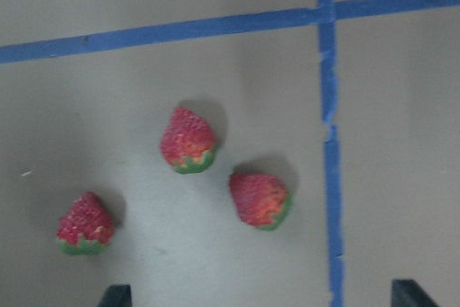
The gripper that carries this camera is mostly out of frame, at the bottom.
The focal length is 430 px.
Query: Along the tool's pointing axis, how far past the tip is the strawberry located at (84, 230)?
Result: 8.7 centimetres
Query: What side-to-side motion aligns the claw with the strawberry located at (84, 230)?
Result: left by 9.6 centimetres
